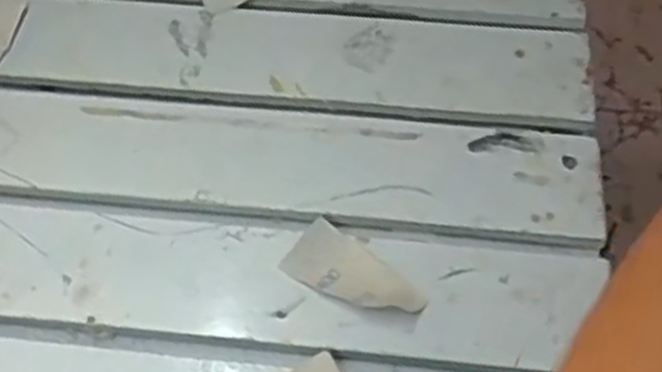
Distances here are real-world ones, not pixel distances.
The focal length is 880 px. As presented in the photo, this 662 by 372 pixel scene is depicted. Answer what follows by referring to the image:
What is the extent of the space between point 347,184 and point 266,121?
85mm

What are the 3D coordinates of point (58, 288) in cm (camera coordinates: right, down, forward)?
(-19.9, 7.5, 63.5)

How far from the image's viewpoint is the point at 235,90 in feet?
2.371

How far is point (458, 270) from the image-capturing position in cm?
65.8

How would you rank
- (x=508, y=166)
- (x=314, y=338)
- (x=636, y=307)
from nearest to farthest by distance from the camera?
(x=636, y=307), (x=314, y=338), (x=508, y=166)

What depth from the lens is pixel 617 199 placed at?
62.81 inches

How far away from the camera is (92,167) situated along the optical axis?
67.9 cm

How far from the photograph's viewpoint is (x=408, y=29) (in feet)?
2.481

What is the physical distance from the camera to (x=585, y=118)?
719 millimetres

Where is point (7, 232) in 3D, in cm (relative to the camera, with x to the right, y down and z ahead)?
(-24.3, 3.5, 65.0)

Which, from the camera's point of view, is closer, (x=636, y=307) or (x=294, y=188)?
(x=636, y=307)

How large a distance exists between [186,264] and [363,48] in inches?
9.44

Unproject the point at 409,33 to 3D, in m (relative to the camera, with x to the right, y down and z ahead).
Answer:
(0.066, -0.130, 0.755)

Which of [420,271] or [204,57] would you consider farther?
[204,57]

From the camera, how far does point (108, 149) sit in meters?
0.685

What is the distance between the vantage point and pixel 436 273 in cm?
65.7

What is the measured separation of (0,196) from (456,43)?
39.1 centimetres

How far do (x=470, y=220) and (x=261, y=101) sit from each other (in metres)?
0.190

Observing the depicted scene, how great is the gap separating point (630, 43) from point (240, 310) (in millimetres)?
1298

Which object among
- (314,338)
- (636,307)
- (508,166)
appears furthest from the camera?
(508,166)

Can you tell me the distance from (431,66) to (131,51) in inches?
9.94

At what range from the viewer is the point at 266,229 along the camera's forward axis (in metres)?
0.661

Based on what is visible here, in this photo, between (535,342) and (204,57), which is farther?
(204,57)
